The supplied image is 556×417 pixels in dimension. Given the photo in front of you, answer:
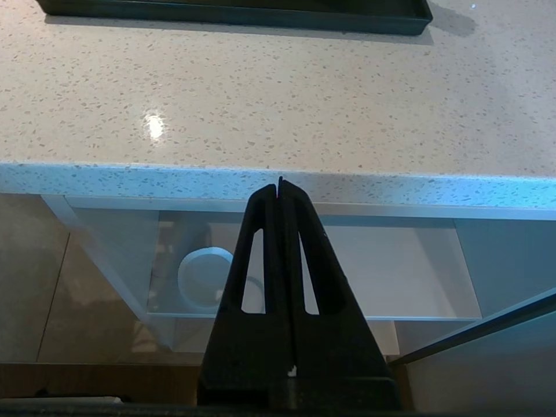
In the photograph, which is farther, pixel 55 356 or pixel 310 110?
pixel 55 356

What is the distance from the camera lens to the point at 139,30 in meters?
0.305

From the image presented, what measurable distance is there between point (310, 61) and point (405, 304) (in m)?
0.460

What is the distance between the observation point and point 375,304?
24.28 inches

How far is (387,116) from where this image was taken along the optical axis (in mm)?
286

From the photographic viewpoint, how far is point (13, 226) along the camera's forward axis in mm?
1052

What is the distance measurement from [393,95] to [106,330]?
970 millimetres

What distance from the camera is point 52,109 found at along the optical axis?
0.256m

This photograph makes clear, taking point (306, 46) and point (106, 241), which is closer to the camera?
point (306, 46)

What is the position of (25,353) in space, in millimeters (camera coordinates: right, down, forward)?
(-666, 384, 923)

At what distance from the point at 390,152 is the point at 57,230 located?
3.602 ft

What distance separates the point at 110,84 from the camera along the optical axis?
10.75 inches

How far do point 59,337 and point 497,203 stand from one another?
1059mm

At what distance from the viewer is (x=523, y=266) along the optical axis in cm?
54.9

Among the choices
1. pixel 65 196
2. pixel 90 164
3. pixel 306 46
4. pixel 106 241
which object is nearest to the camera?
pixel 90 164

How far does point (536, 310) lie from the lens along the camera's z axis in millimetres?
547

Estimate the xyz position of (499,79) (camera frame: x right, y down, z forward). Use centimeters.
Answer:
(18.0, -10.5, 31.9)

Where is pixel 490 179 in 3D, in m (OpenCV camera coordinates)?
(0.147, -0.020, 0.270)

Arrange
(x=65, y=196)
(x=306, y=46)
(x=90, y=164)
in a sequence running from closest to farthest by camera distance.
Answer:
(x=90, y=164) → (x=65, y=196) → (x=306, y=46)

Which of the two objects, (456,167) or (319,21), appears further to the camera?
(319,21)

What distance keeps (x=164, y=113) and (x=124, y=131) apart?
0.102 ft

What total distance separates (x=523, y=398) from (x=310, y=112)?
585 mm

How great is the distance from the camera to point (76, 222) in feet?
0.990
